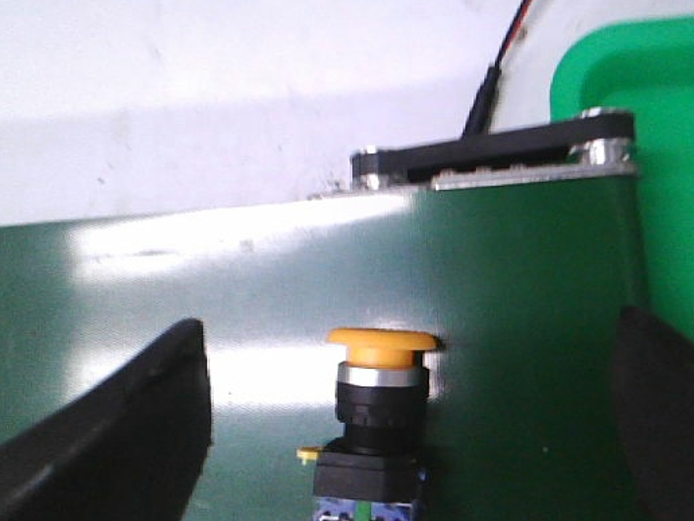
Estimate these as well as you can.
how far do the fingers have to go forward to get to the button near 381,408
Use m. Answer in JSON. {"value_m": 0.082}
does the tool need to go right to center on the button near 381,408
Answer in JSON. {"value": false}
